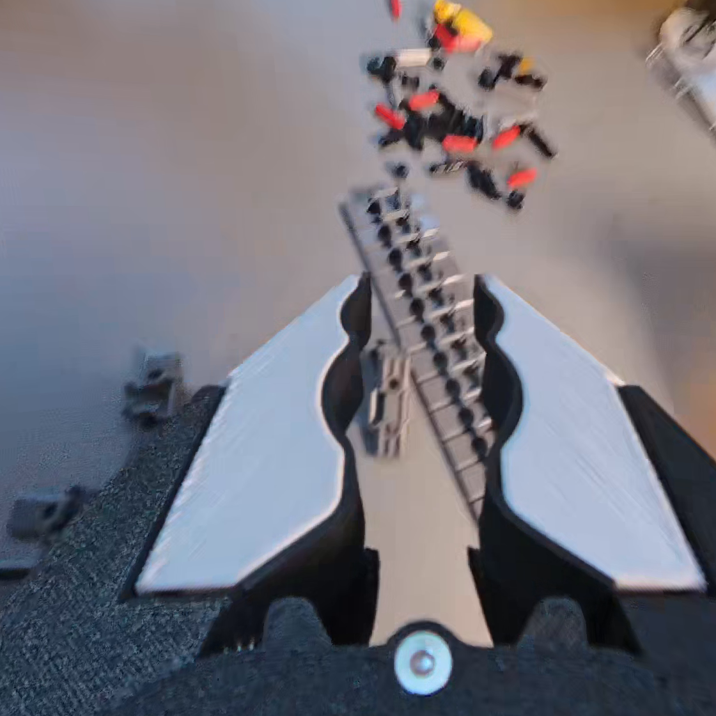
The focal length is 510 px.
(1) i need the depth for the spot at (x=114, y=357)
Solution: The distance from the camera to the spot at (x=114, y=357) is 19.3 cm.
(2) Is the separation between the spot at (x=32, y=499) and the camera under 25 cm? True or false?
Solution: True
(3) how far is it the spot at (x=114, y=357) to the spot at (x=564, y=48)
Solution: The 3D distance between the spot at (x=114, y=357) and the spot at (x=564, y=48) comes to 28.7 cm.
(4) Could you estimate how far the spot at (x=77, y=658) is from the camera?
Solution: From where the picture was taken, the spot at (x=77, y=658) is about 6.2 cm away.
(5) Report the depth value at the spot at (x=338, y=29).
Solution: The picture puts the spot at (x=338, y=29) at a depth of 25.8 cm.
